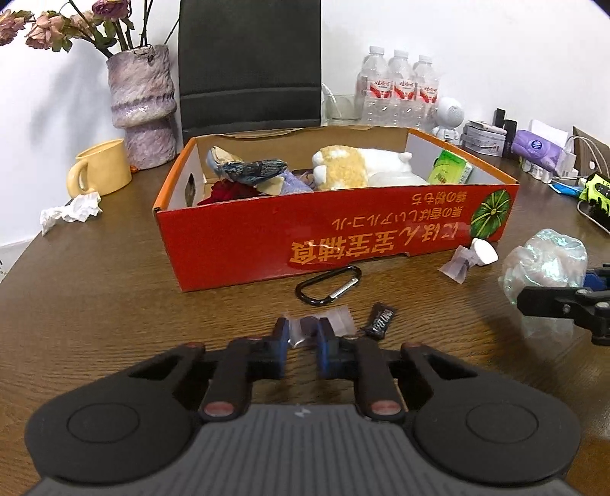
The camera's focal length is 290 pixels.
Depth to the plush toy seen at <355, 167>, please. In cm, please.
28.4 centimeters
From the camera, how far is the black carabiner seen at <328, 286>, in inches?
8.4 inches
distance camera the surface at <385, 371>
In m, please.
0.078 meters
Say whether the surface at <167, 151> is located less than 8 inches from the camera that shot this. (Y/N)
N
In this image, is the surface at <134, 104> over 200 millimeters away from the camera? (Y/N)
Y
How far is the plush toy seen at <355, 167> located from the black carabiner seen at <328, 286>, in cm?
13.9 centimeters
